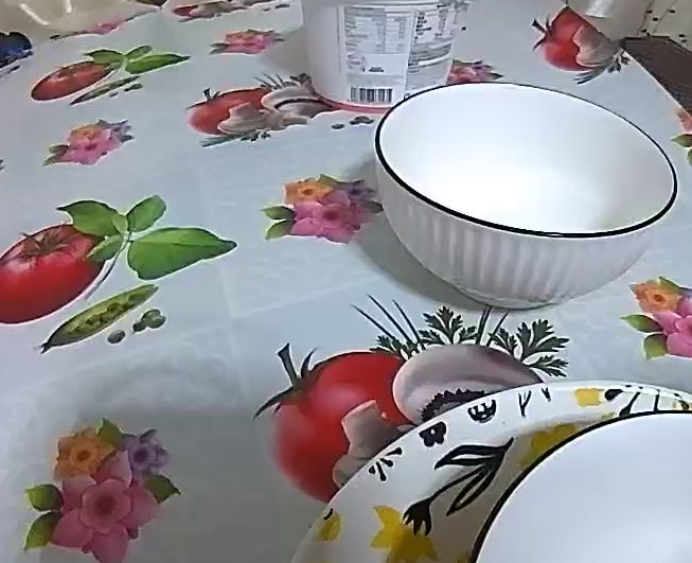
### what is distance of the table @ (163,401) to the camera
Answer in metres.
0.236

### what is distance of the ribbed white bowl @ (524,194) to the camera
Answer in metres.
0.301

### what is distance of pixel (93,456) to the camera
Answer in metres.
0.219

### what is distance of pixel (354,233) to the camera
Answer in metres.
0.304

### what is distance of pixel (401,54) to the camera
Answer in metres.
0.366

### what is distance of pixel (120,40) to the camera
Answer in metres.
0.534

